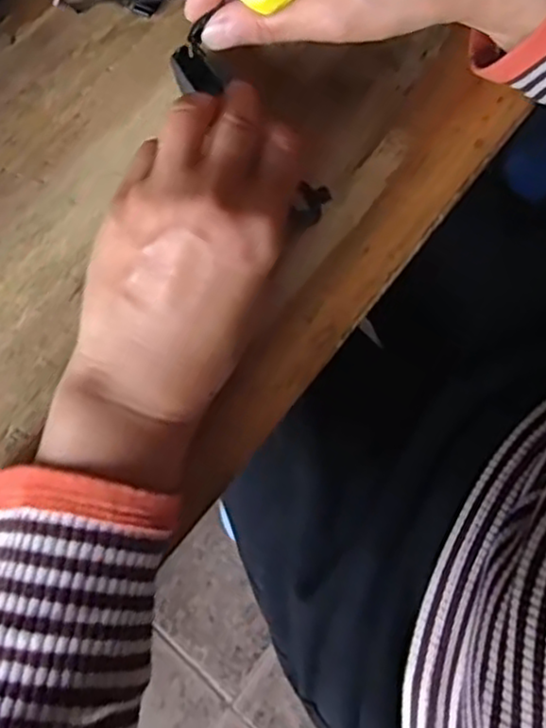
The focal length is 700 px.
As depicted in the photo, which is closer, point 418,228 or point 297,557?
point 418,228

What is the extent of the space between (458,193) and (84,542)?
212 millimetres

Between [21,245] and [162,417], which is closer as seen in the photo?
[162,417]

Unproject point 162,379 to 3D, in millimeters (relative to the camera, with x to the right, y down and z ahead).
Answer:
(-38, 3, 246)

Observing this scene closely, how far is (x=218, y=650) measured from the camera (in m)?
1.022

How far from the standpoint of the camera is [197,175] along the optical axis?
23.9 centimetres

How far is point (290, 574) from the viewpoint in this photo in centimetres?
43.9

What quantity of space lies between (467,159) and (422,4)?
91mm

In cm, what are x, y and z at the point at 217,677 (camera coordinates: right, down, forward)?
(-7.6, 37.2, 101.1)

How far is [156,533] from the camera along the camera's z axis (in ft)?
0.815

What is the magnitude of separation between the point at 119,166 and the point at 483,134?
0.559 ft

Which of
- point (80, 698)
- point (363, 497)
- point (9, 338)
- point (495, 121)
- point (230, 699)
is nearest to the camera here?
point (80, 698)

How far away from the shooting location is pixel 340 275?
0.307 m

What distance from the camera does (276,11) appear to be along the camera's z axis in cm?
25.5

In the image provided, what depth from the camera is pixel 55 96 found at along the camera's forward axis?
30.8cm

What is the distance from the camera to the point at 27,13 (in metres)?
0.310

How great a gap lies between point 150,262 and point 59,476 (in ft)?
0.244

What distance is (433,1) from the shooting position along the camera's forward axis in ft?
0.802

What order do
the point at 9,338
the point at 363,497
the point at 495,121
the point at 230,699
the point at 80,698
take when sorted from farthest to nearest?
the point at 230,699, the point at 363,497, the point at 495,121, the point at 9,338, the point at 80,698

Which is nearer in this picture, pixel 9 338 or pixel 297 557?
pixel 9 338

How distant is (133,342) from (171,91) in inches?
5.31

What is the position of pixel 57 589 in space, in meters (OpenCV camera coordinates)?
(-0.067, 0.065, 0.234)

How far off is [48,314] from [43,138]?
0.083 metres
